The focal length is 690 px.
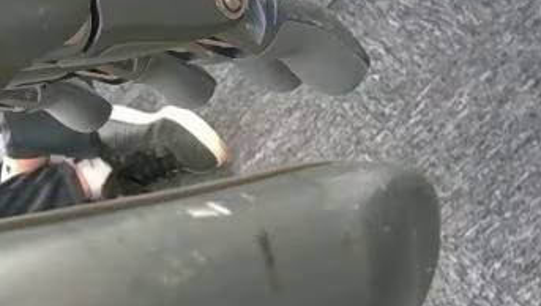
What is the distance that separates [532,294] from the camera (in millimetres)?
671

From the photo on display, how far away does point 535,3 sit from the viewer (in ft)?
2.78

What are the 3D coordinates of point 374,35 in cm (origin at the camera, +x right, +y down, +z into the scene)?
(13.3, -15.2, 96.1)

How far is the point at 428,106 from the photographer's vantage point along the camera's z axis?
2.797 ft

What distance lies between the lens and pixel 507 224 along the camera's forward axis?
0.72 metres

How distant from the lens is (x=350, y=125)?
0.90 m

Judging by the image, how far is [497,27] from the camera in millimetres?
861

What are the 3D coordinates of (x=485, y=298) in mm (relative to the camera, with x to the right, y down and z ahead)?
(208, 145, 692)

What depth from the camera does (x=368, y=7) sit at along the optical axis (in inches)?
39.26

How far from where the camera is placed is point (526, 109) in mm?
783

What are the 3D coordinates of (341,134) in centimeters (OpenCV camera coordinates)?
(8.7, -2.1, 90.0)

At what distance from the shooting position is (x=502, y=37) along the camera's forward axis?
33.45 inches
